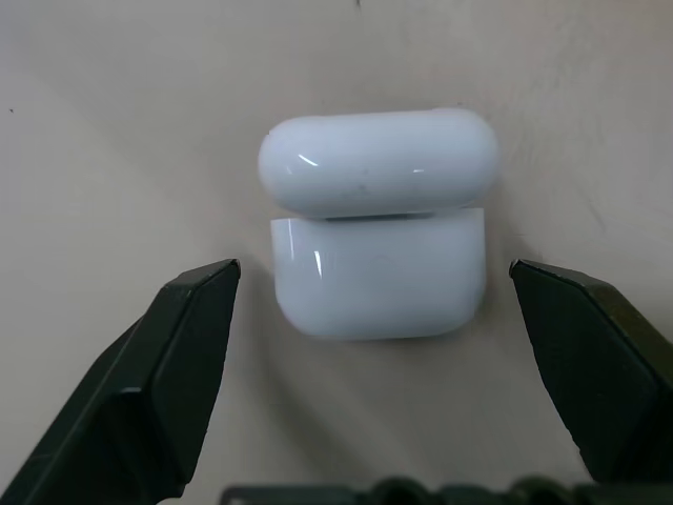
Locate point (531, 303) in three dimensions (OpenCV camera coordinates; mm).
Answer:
(41, 10, 86)

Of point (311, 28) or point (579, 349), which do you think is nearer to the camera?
point (579, 349)

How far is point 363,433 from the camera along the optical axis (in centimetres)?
9.9

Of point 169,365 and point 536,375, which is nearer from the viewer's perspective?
point 169,365

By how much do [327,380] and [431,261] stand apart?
0.039 metres

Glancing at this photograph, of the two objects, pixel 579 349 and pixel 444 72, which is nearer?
pixel 579 349

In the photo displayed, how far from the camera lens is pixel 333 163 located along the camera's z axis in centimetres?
7.2

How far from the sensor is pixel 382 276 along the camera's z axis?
0.083 m

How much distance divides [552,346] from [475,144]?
0.139 feet

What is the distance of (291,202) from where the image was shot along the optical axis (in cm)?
7.7

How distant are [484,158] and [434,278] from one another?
2.5 centimetres

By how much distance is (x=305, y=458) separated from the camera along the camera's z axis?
99mm

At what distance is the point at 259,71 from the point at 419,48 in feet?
0.132

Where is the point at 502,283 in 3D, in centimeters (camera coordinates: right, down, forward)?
(4.0, 0.7, 9.9)

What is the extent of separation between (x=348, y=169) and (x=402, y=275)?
24mm

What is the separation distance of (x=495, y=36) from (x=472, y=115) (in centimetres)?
4.0

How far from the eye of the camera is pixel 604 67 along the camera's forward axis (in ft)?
0.334

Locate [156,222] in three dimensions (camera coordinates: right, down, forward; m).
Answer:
(-0.045, -0.008, 0.103)

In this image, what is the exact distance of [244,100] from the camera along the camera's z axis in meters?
0.103

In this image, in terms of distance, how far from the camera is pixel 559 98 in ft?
0.334

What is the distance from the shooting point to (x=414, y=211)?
8.0 centimetres
